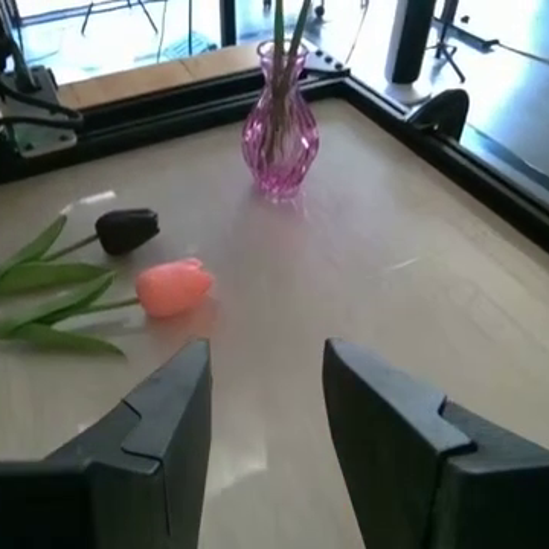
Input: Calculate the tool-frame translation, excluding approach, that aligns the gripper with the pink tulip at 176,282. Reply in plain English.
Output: The alignment correction needed for the pink tulip at 176,282 in the gripper's own frame is 1.8 in left and 2.3 in down.
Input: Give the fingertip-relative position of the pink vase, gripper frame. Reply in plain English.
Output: Looks like 1.1 in right, 0.4 in up and 11.8 in forward.
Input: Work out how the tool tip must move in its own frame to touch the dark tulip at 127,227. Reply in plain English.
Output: Using the gripper's own axes, the move from the fingertips to the dark tulip at 127,227 is 3.3 in left, 1.5 in down and 9.5 in forward.
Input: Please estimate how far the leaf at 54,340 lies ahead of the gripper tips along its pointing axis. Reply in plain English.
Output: It's 6.8 in.
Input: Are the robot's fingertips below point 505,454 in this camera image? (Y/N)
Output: N.
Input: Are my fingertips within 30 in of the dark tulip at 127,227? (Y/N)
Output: Y.
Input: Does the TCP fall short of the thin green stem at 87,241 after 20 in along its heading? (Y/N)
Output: N.
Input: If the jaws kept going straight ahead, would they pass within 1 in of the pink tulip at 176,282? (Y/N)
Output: N.
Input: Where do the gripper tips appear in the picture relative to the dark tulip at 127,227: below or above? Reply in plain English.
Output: The gripper tips appear below the dark tulip at 127,227 in the picture.
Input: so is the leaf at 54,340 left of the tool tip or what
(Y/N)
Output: Y.
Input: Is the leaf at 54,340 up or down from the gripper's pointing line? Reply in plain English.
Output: In the gripper's frame, pointing straight at the leaf at 54,340 requires the gripper to move down.
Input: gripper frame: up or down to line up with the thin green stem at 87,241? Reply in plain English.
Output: For pointing at the thin green stem at 87,241, the required vertical shift in the gripper's own frame is down.
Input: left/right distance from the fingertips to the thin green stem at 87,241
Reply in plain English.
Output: For the thin green stem at 87,241: 4.5 in left.
